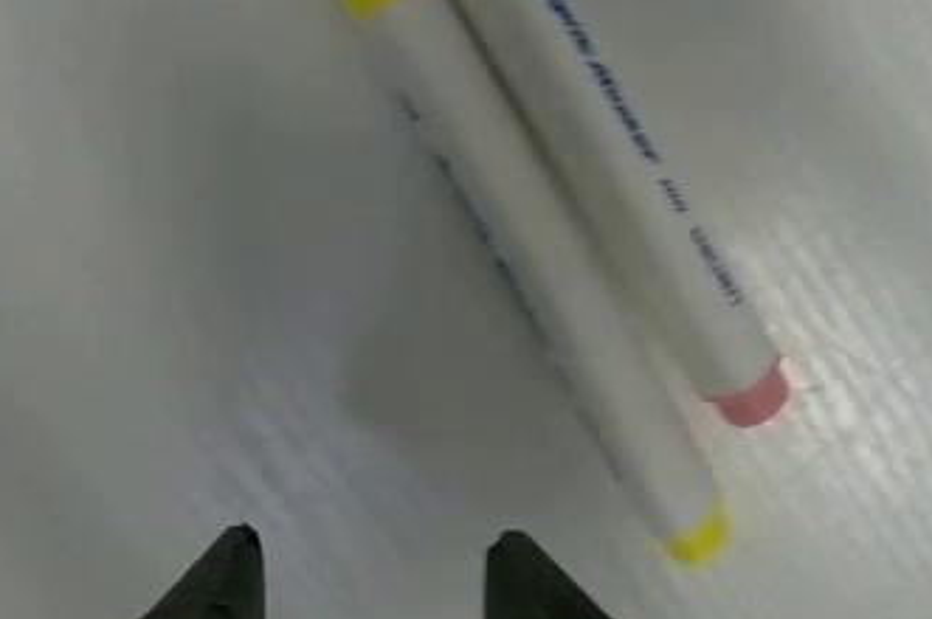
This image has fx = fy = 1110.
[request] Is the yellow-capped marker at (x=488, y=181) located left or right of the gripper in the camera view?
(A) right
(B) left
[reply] (A)
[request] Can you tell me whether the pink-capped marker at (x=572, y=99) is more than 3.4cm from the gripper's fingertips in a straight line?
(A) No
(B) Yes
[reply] (B)
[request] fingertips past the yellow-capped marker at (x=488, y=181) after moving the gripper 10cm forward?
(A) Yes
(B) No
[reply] (A)
